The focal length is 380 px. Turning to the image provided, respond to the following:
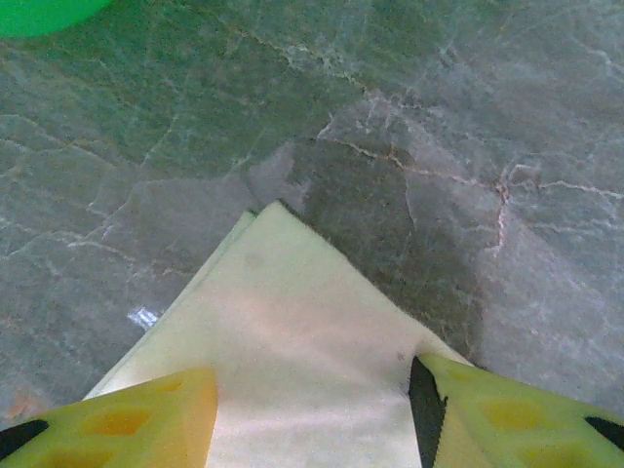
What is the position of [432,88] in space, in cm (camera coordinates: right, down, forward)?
(2.8, -3.2, 8.4)

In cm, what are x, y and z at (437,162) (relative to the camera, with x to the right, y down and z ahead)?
(3.0, -1.7, 8.7)

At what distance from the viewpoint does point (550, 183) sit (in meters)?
0.086

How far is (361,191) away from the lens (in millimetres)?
90

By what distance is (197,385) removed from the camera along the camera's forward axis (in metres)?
0.080

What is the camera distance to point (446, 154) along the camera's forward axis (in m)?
0.087

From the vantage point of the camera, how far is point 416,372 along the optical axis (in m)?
0.088

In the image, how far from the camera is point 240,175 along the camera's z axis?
92 millimetres

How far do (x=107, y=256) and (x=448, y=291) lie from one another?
0.284 feet

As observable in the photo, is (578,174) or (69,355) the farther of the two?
(69,355)

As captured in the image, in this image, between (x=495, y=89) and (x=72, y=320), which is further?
(x=72, y=320)

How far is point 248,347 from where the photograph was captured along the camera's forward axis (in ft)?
0.308

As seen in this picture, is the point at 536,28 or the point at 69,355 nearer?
the point at 536,28

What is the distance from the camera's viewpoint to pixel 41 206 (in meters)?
0.099

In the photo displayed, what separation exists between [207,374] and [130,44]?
7.9 centimetres

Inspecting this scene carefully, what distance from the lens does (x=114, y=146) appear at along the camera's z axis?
0.094 m

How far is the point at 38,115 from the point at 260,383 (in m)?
0.087

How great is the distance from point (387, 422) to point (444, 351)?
0.076 ft

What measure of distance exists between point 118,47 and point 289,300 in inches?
2.84

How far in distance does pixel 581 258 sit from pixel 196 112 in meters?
0.096

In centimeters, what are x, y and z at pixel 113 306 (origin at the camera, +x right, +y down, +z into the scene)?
(-5.2, 1.9, 10.2)
